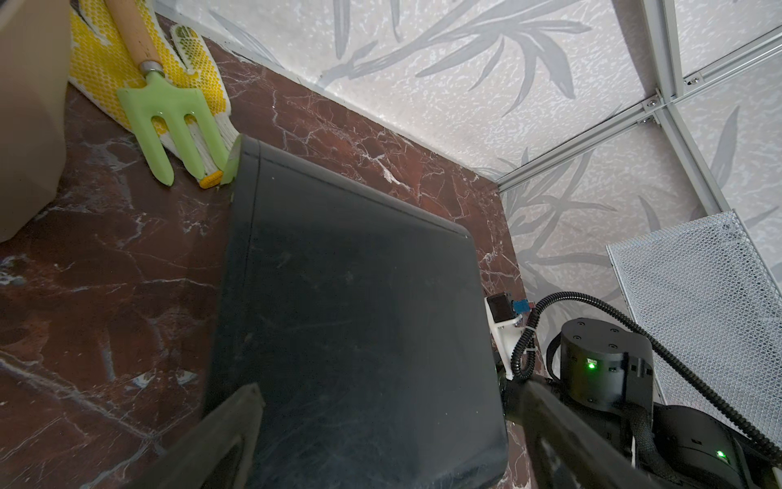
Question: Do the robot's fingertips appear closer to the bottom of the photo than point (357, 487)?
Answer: No.

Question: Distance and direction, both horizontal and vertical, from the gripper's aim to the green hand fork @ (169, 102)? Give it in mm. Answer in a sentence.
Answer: Go 217mm to the left and 82mm up.

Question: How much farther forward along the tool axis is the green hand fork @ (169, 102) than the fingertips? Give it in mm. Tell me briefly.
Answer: Close to 238mm.

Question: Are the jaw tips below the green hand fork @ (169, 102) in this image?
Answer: Yes.

